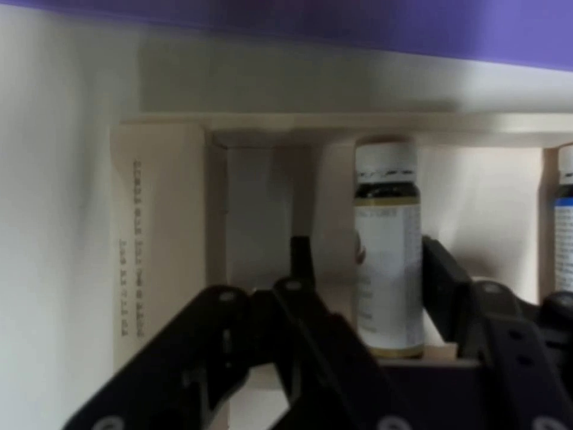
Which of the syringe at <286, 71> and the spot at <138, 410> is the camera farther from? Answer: This photo doesn't show any syringe.
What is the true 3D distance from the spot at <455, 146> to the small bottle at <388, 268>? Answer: approximately 5.5 cm
